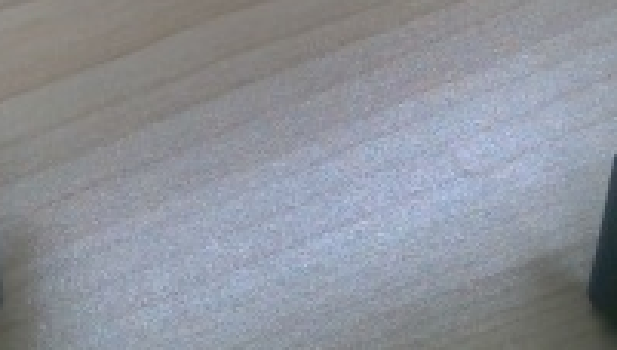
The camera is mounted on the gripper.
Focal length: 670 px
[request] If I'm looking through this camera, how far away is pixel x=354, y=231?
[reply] 4.9 centimetres
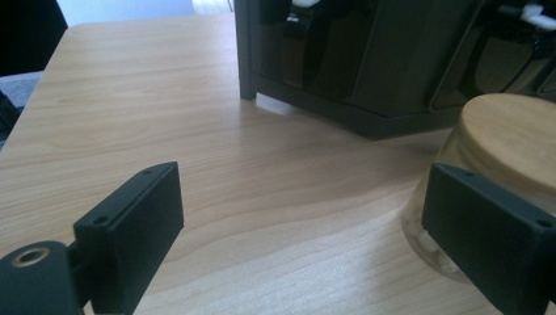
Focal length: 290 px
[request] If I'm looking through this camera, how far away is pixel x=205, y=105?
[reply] 13.8 centimetres
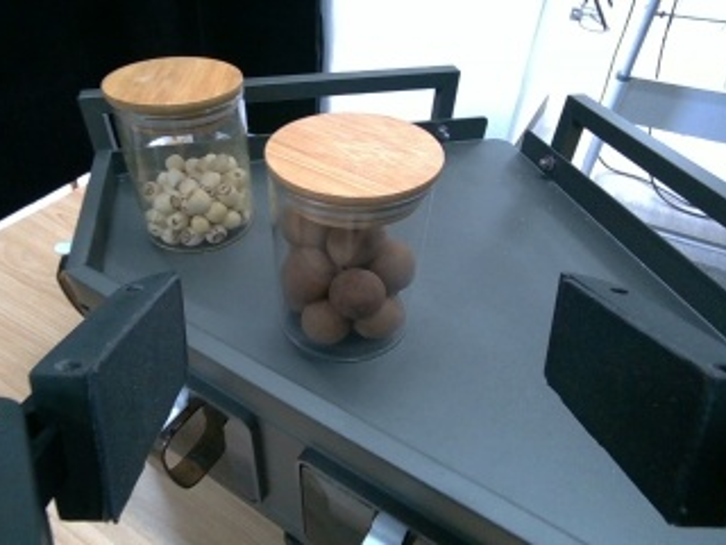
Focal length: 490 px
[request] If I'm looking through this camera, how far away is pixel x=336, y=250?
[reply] 16.3 centimetres
